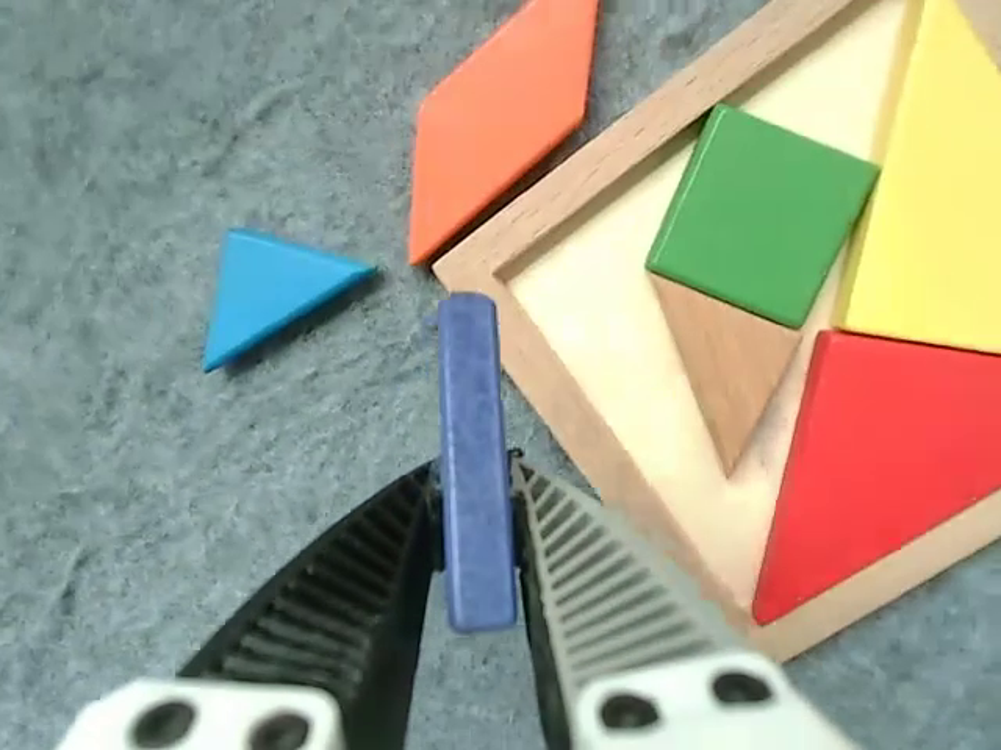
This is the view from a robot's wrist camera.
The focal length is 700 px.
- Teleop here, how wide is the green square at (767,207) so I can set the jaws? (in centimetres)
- 3.5 cm
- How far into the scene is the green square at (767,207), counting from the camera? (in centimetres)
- 14.5 cm
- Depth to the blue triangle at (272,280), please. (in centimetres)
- 16.1 cm
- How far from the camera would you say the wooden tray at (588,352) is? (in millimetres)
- 163 mm
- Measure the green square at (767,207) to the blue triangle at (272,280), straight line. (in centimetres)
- 10.8 cm
